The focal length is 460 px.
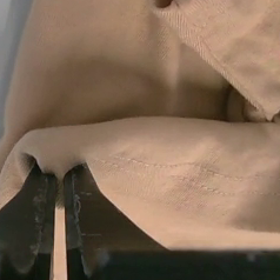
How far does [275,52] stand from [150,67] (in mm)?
46

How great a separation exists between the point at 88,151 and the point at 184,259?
11.5 cm

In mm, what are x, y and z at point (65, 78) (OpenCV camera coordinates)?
(-26, -21, 157)

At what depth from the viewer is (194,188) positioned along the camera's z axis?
0.664ft

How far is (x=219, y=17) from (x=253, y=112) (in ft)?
0.202

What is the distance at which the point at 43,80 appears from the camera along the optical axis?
0.504 feet

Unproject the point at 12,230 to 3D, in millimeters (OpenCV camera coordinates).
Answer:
(-24, 17, 84)

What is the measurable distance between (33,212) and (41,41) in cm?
7.0

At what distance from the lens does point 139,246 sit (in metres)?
0.080

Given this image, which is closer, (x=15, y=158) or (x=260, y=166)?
(x=15, y=158)

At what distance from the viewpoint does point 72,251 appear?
77 mm

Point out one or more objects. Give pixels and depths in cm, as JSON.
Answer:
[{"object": "tan hem", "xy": [239, 178], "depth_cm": 21.0}]

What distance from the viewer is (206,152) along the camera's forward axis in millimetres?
192

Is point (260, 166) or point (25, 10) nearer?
point (25, 10)

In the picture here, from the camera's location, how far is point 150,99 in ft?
0.587

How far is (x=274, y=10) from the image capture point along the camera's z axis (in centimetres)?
16.5

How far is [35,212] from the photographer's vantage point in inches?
3.71
